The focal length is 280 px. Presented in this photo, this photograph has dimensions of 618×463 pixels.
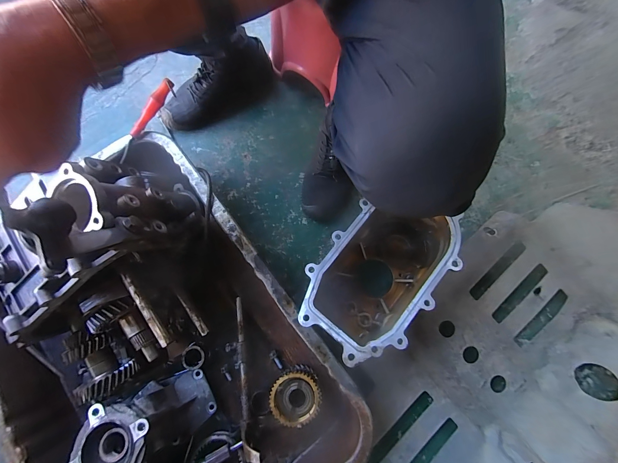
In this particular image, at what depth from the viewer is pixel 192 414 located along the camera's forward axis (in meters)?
0.463

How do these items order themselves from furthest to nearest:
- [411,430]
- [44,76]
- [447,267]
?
[411,430], [447,267], [44,76]

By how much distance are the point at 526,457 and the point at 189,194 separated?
2.313 ft

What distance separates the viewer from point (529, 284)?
0.516m

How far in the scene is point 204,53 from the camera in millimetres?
499

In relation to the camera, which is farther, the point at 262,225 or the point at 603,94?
the point at 603,94

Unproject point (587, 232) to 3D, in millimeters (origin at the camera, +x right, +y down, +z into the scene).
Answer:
(508, 1, 506)

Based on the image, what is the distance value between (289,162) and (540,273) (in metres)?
0.525

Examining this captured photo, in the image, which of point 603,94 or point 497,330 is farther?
point 603,94

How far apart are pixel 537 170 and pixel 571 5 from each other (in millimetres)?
450

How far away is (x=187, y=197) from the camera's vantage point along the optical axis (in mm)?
481

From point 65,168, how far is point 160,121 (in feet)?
1.081

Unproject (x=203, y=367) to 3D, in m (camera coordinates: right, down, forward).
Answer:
(-0.185, 0.238, 0.486)

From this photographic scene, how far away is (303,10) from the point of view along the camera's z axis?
1.511 ft

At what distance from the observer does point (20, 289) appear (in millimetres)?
372

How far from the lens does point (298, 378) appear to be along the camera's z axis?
1.456ft

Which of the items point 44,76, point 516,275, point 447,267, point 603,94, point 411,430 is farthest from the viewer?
point 603,94

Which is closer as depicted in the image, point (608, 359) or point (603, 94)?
point (608, 359)

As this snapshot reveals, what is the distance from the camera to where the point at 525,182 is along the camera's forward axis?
0.598 m

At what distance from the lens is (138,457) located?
372mm

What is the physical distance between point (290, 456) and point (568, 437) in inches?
17.69

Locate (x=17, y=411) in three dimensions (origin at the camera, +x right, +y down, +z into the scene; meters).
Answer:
(-0.427, 0.265, 0.406)

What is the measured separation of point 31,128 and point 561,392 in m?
0.760
